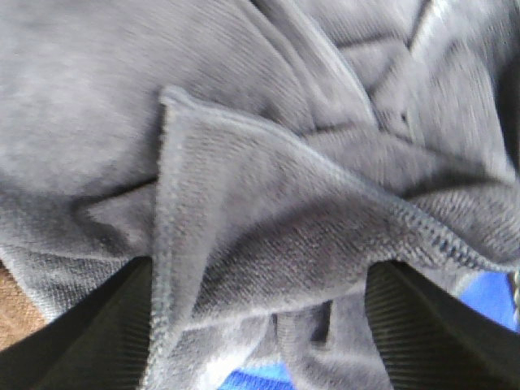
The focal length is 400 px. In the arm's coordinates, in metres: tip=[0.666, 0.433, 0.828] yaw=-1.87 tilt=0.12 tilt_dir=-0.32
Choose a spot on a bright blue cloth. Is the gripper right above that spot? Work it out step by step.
Bright blue cloth: at (488, 294)
Where the gripper would land: (257, 268)
Gap right in the picture ≈ 0.096 m
Gap up in the picture ≈ -0.025 m
Picture right, in the arm's axes = (cos(yaw), sin(yaw)) = (cos(-1.87), sin(-1.87)) = (-0.295, -0.956)
Picture up, in the arm's axes = (-sin(yaw), cos(yaw)) = (0.956, -0.295)
Move = gap right × picture right + gap up × picture up = 0.096 × (-0.295, -0.956) + (-0.025) × (0.956, -0.295) = (-0.052, -0.084) m
New position = tip + move = (0.666, 0.433) + (-0.052, -0.084) = (0.614, 0.349) m
Distance to move = √((-0.052)² + (-0.084)²) = 0.099 m
Lined up (within 0.02 m)? 0.099 ≥ 0.02, so no
